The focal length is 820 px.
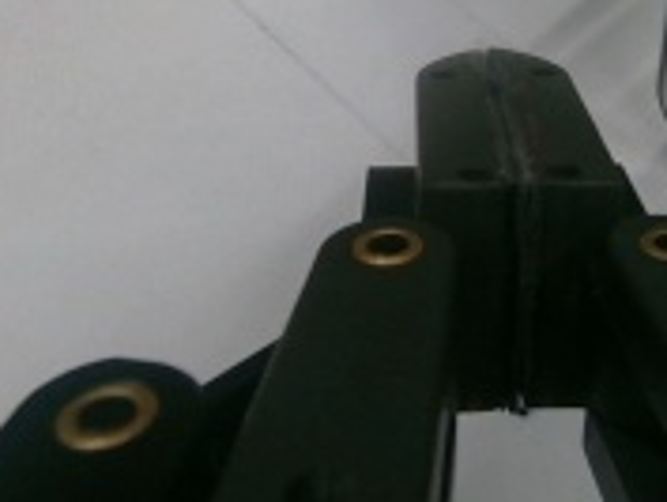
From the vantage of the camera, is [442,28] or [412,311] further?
[442,28]

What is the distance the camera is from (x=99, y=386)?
2.70 inches

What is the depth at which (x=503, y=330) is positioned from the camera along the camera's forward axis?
0.093 metres

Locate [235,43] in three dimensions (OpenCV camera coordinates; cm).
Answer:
(-1.9, -4.2, 16.6)

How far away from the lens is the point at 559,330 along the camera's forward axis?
9.1 cm

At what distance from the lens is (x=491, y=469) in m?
0.126

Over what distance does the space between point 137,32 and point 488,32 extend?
0.240 feet

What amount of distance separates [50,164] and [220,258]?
0.140 feet

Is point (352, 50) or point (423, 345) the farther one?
point (352, 50)

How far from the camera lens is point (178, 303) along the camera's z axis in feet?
0.490

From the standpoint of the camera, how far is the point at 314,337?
0.068 m

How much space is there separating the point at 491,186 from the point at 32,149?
11.2cm

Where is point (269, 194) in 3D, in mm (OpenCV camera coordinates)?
(-11, -11, 152)

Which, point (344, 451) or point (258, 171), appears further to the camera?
point (258, 171)

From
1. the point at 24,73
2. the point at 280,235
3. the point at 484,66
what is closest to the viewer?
the point at 484,66

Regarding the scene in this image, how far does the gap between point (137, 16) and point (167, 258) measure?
0.056m

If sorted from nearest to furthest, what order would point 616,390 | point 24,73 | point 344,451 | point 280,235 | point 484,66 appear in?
1. point 344,451
2. point 616,390
3. point 484,66
4. point 280,235
5. point 24,73

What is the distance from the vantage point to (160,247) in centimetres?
15.4

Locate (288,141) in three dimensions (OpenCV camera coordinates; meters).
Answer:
(-0.008, -0.021, 0.155)

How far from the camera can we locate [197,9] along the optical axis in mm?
171

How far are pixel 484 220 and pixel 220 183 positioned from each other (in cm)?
7.7

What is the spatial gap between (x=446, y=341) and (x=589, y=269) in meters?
0.026

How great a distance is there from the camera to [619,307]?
7.5 cm
